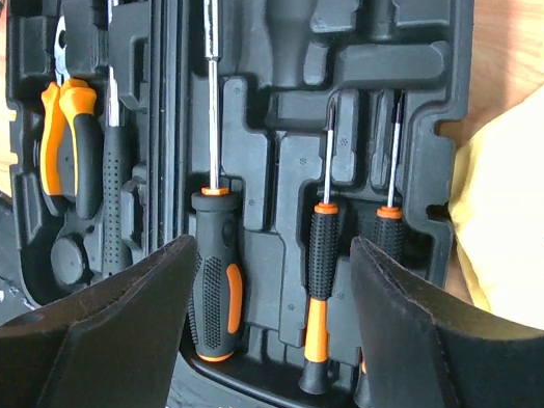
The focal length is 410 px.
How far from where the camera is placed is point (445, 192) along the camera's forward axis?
0.15 meters

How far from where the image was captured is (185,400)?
0.28m

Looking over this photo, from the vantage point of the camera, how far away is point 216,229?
21.3 centimetres

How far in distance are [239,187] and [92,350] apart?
14.6 cm

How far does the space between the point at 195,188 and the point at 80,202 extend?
0.10 metres

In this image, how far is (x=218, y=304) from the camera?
0.22 metres

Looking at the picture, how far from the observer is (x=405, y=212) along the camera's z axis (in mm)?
164

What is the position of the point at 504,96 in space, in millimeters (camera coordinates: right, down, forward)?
(99, -46, 167)

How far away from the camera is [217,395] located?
26.8 cm

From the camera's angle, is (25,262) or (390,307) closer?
(390,307)

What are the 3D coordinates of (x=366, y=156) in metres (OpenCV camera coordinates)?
(0.043, -0.021, 0.179)

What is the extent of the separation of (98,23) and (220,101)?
0.350 feet

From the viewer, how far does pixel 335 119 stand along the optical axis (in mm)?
182

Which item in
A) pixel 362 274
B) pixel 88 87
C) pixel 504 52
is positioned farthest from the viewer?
pixel 88 87

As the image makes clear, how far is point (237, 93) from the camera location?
0.20 metres

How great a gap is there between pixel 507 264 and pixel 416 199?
0.05 m

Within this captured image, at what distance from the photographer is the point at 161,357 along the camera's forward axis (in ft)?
0.37

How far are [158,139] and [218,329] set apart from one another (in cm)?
10.8

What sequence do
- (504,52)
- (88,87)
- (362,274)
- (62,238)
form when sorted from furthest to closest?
1. (62,238)
2. (88,87)
3. (504,52)
4. (362,274)

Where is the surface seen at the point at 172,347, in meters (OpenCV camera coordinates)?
(-0.030, 0.043, 0.124)

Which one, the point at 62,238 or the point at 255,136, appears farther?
the point at 62,238

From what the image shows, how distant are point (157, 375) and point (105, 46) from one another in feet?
0.70
